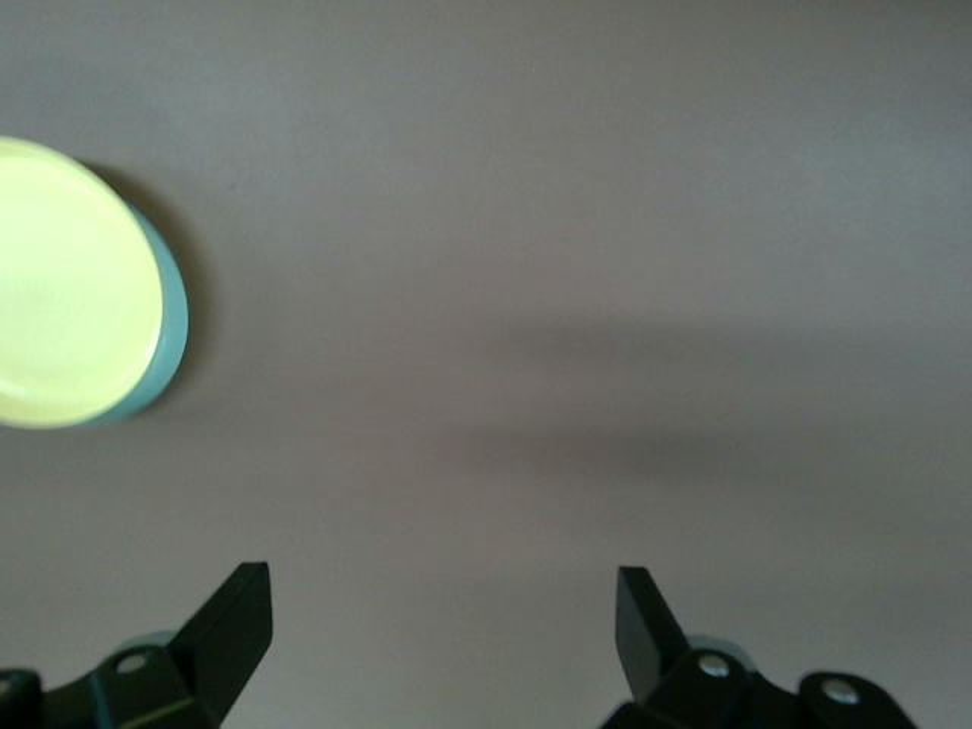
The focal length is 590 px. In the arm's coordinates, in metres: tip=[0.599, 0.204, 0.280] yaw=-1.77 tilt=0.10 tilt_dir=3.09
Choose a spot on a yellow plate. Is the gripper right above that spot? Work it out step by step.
Yellow plate: at (63, 280)
Going straight down, the gripper lands at: (465, 366)
Gap right in the image ≈ -0.274 m
Gap up in the image ≈ 0.071 m
Image right, in the arm's axes = (cos(yaw), sin(yaw)) = (cos(-1.77), sin(-1.77)) = (-0.198, -0.980)
Image up, in the arm's axes = (-sin(yaw), cos(yaw)) = (0.980, -0.198)
Move = gap right × image right + gap up × image up = -0.274 × (-0.198, -0.980) + 0.071 × (0.980, -0.198) = (0.124, 0.254) m
New position = tip + move = (0.599, 0.204) + (0.124, 0.254) = (0.723, 0.458) m
Distance to move = √(0.124² + 0.254²) = 0.283 m
Lined up (within 0.02 m)? 0.283 ≥ 0.02, so no
